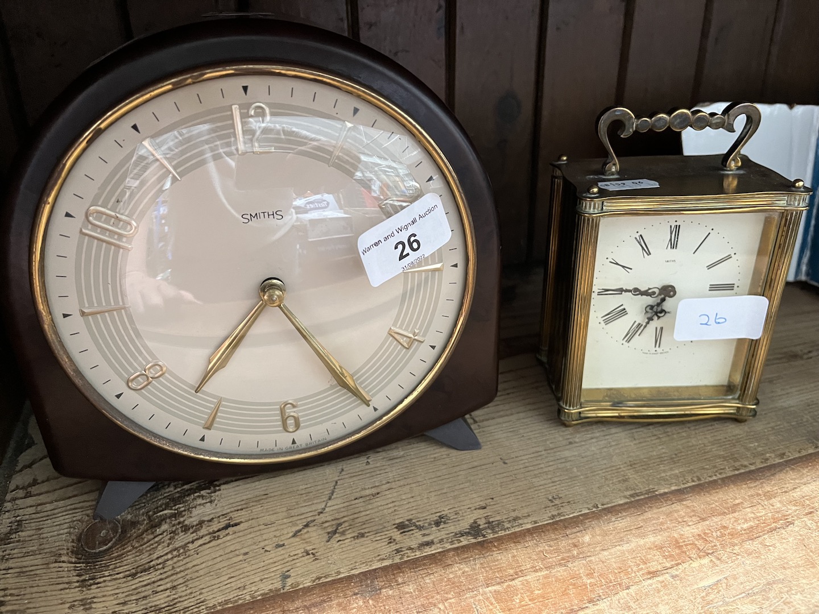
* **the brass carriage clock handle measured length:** 6.9 centimeters.
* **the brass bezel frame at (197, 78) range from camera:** 32.9 centimeters.
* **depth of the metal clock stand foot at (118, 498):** 38.6 centimeters.
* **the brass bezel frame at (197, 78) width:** 16.5 centimeters.
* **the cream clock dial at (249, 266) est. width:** 16.7 centimeters.
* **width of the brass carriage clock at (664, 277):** 10.6 centimeters.
